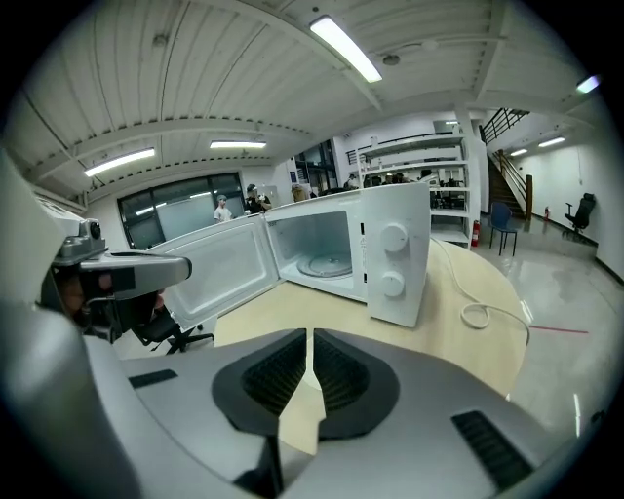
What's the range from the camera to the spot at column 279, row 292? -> 47.6 centimeters
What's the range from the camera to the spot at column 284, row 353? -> 7.8 centimeters
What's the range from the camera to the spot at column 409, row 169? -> 218.3 centimeters
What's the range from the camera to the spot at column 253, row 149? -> 342.3 centimeters
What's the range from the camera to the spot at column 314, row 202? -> 31.0 centimeters
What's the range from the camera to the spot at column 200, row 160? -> 297.3 centimeters
